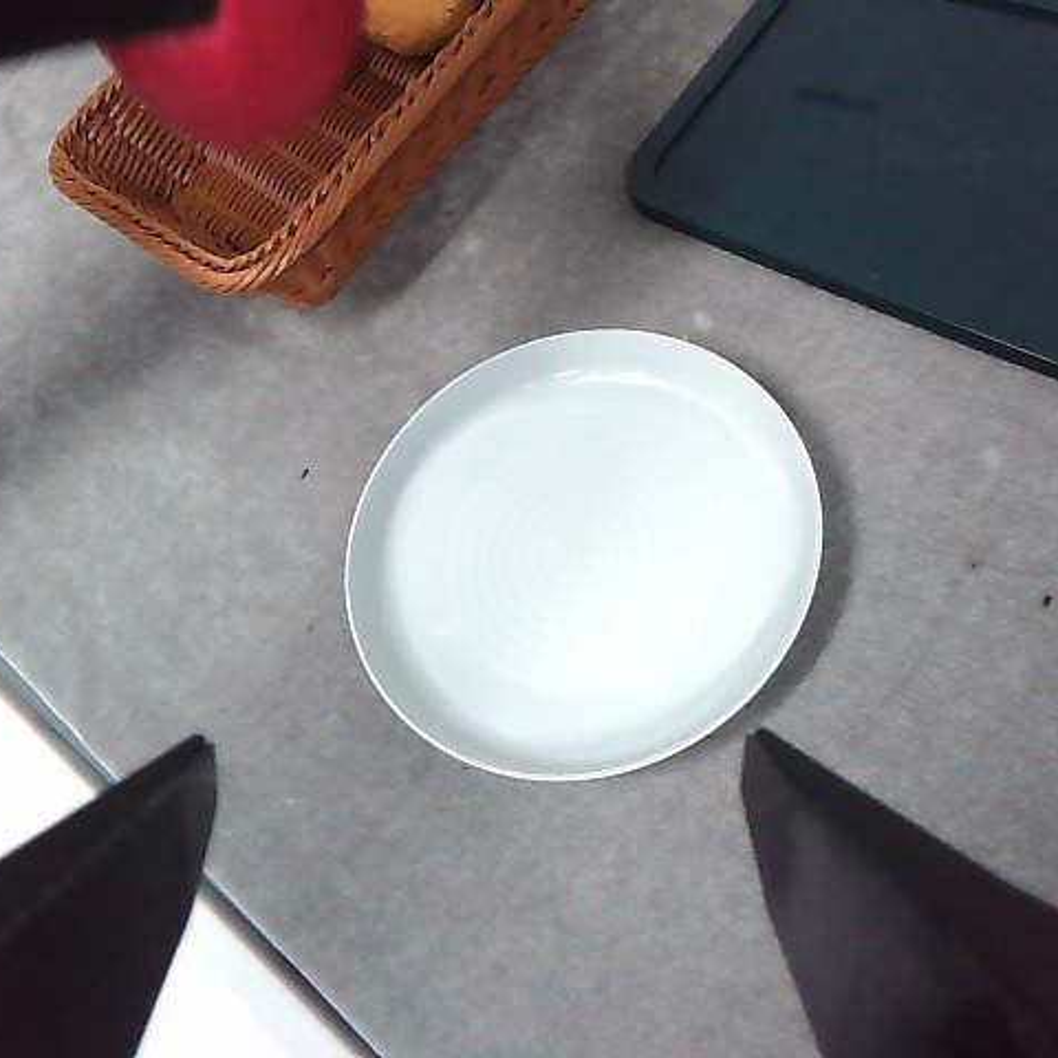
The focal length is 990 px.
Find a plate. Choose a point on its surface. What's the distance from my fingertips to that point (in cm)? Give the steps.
Where the fingertips would meet: pixel (485, 765), depth: about 12.3 cm
Plate: pixel (587, 554), depth: about 38.9 cm
Forward = object depth - fingertip depth = 38.9 - 12.3 = 26.6 cm
Right of the fingertips: about 4.2 cm
Down from the fingertips: about -1.9 cm
Total distance = sqrt(forward^2 + right^2 + down^2) = sqrt(26.6^2 + 4.2^2 + (-1.9)^2) = 27.0 cm
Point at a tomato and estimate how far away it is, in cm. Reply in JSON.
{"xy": [243, 54], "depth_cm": 25.4}
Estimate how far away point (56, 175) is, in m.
0.518
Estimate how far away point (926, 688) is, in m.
0.331
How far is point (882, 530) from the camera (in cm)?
35.7
